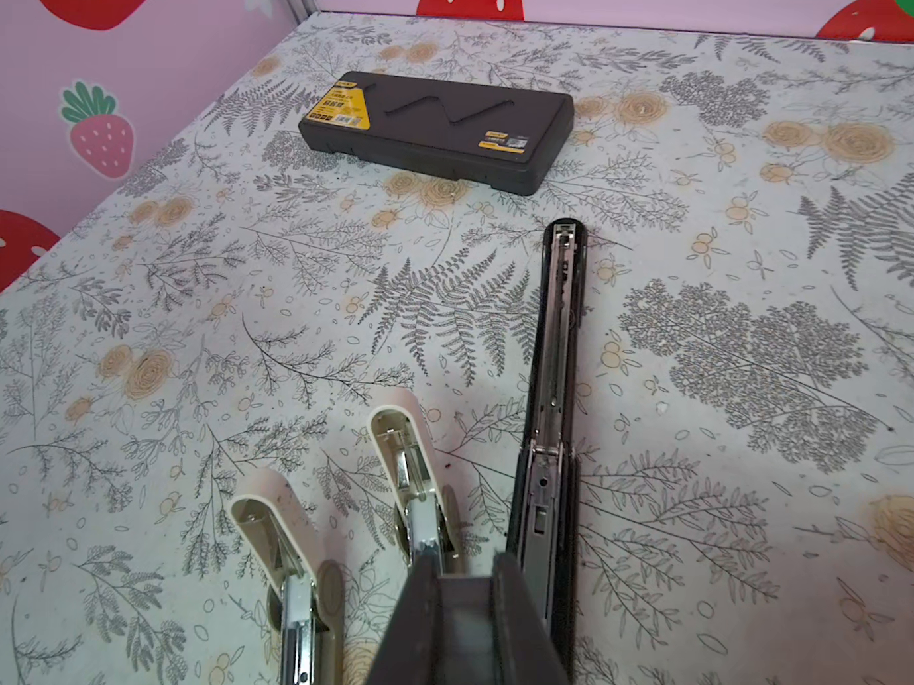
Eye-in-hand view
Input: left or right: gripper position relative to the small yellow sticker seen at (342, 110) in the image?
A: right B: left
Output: A
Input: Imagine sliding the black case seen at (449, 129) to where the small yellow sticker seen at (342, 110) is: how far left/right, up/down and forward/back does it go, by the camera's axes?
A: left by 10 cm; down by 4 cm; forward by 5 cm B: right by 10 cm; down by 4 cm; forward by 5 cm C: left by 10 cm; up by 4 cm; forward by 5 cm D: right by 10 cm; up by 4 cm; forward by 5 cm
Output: C
